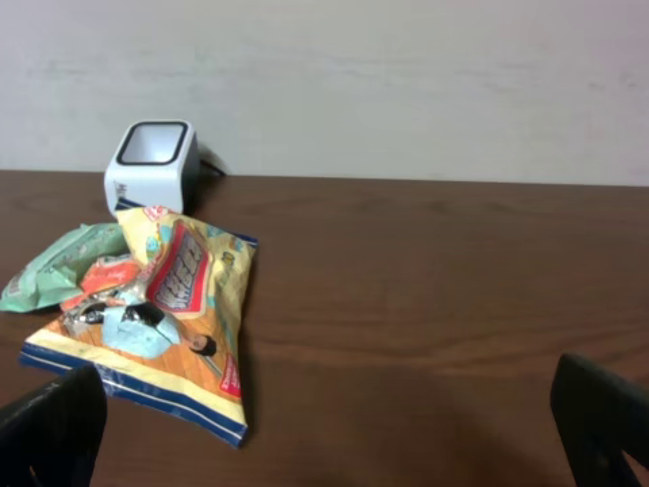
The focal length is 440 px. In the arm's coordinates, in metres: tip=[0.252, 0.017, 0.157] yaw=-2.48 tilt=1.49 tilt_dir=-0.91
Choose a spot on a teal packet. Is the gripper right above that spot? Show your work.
Teal packet: at (43, 284)
Spot straight below the gripper: below the picture
Offset right in the picture ≈ -0.225 m
Offset up in the picture ≈ 0.220 m
Picture right, in the arm's axes = (cos(yaw), sin(yaw)) = (cos(-2.48), sin(-2.48)) = (-0.789, -0.614)
Picture up, in the arm's axes = (-sin(yaw), cos(yaw)) = (0.614, -0.789)
Move = offset right * picture right + offset up * picture up = -0.225 * (-0.789, -0.614) + 0.220 * (0.614, -0.789) = (0.313, -0.035) m
Target = tip + move = (0.252, 0.017) + (0.313, -0.035) = (0.565, -0.018) m
Distance to move = sqrt(0.313^2 + (-0.035)^2) = 0.315 m
Lined up (within 0.02 m)? 0.315 >= 0.02, so no
